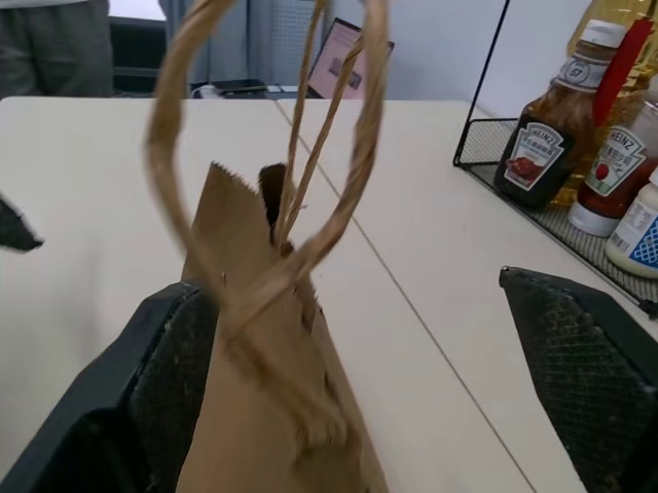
depth excess of the point at (616,229) over the point at (535,303) = 31 cm
closest to lens, the point at (462,428) or the point at (25,48) = The point at (462,428)
the point at (535,303) distance from the point at (25,48) = 132 cm
closer: the point at (165,421) or the point at (424,297) = The point at (165,421)
est. distance the point at (616,229) to the point at (462,428) = 29 cm
